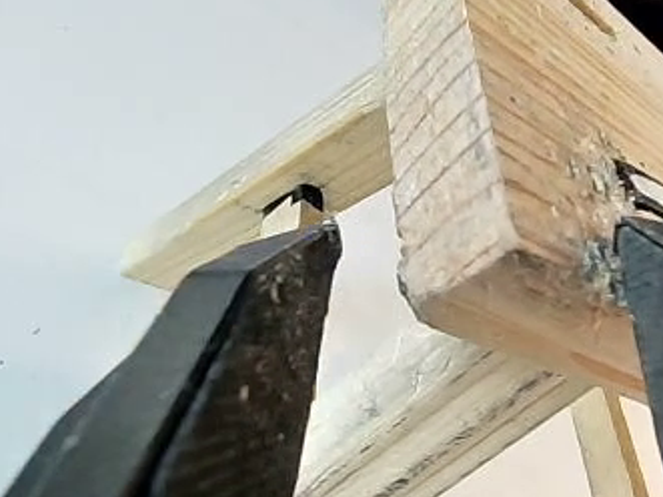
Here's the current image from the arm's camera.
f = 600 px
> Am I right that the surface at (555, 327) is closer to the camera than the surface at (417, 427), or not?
yes
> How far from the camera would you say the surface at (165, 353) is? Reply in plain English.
Close to 0.070 m.
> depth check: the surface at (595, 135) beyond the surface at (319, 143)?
no
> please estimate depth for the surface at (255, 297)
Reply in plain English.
Approximately 0.076 m.
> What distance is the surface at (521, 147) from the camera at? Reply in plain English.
The camera is 0.094 m from the surface at (521, 147).
